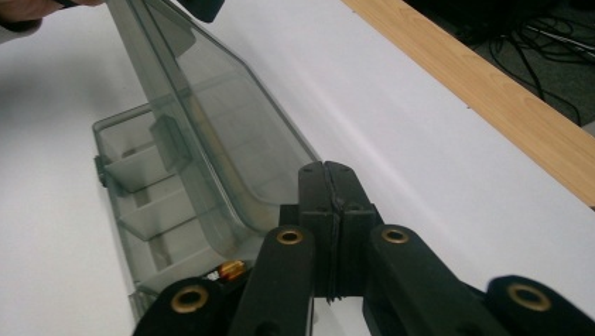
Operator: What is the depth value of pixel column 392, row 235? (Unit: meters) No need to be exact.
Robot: 0.07 m
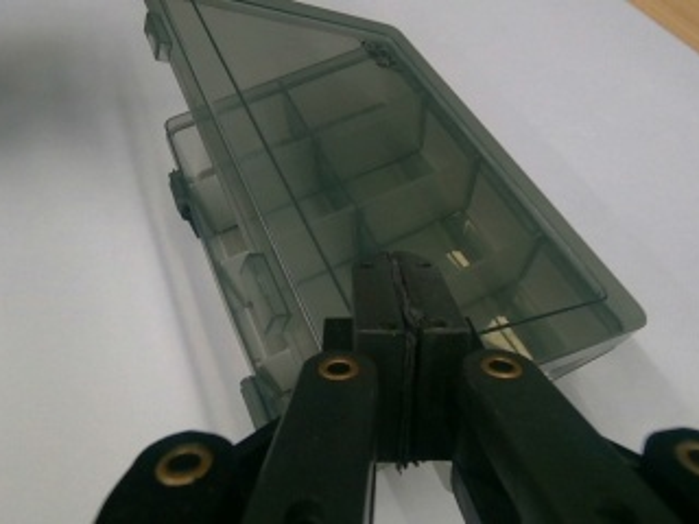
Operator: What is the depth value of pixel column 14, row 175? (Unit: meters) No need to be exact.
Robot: 0.29 m
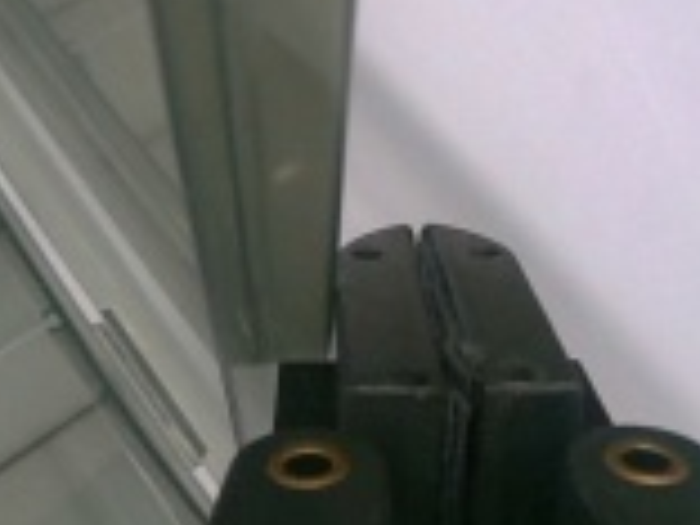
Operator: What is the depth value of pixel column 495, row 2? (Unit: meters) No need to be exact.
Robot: 0.25 m
